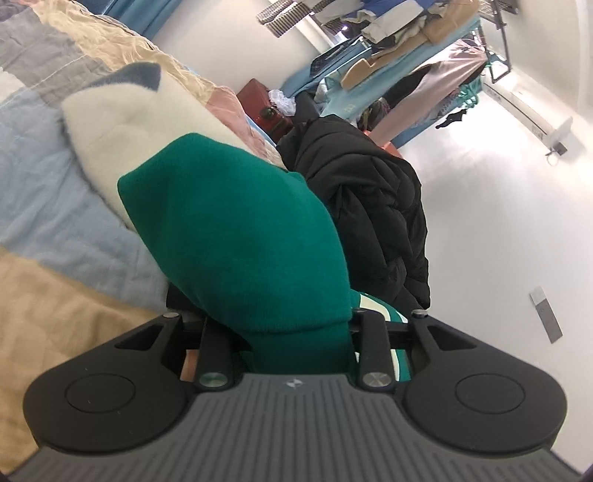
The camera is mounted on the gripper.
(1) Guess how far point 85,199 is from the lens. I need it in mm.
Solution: 209mm.
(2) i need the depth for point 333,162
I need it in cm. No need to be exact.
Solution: 41cm.
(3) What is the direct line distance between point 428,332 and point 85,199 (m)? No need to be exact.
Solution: 0.28m.
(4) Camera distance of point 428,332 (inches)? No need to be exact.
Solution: 3in.
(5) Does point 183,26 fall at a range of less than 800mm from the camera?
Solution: No.
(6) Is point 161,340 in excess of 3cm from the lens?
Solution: Yes.
